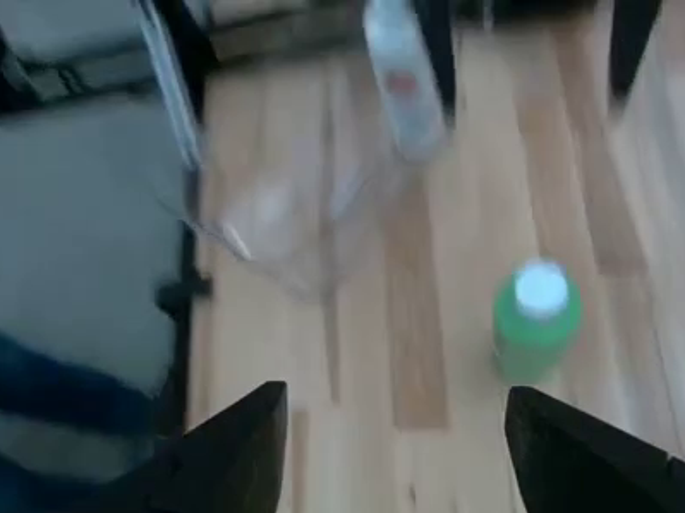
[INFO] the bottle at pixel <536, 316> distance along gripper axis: 188 millimetres
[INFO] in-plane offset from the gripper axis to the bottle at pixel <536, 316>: 91 millimetres to the right, 54 millimetres down
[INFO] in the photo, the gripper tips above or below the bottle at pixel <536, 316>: below
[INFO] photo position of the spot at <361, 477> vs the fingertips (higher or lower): lower
